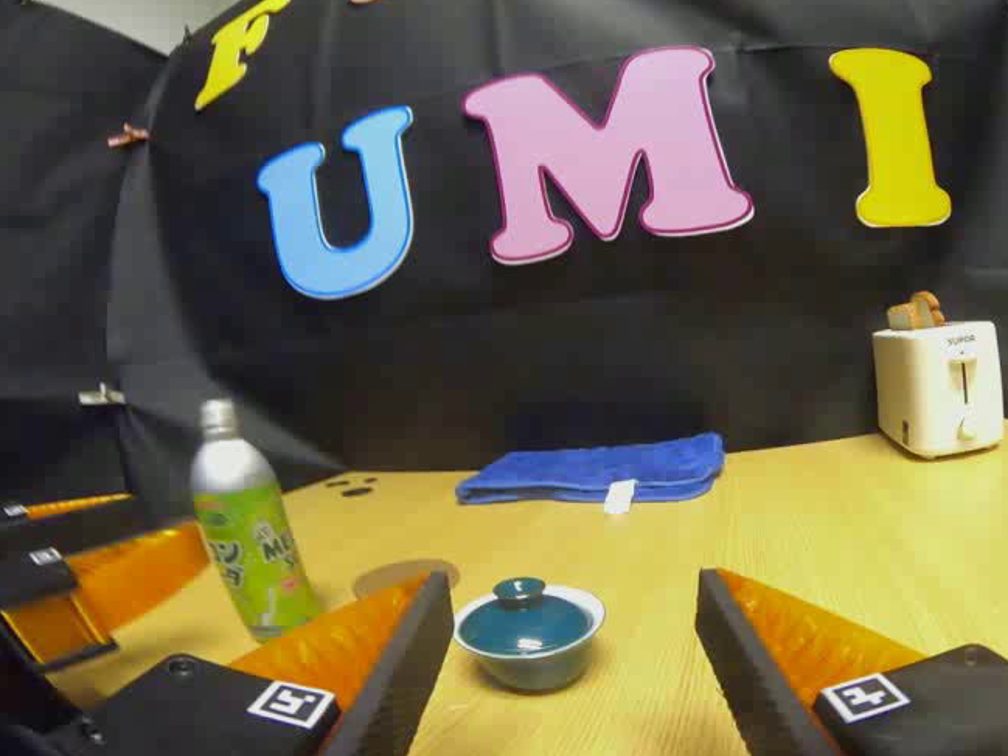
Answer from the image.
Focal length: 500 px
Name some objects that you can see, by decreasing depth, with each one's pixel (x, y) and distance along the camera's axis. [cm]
1. blue letter U: [309, 263], 76.7 cm
2. blue towel: [676, 469], 62.7 cm
3. pink letter M: [659, 109], 60.8 cm
4. yellow letter I: [903, 190], 55.7 cm
5. white toaster: [940, 387], 45.7 cm
6. green bottle: [239, 509], 24.6 cm
7. teal lidded bowl: [528, 634], 20.8 cm

